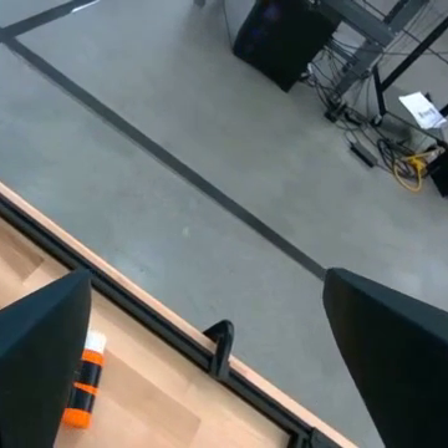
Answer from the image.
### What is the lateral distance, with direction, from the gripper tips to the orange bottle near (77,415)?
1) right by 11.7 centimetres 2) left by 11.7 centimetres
2)

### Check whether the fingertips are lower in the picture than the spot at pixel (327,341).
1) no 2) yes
1)

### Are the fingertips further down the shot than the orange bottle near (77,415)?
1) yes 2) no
2)

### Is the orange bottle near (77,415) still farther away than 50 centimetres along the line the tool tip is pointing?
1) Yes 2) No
2)

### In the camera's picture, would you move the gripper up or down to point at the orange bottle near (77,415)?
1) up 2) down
2)

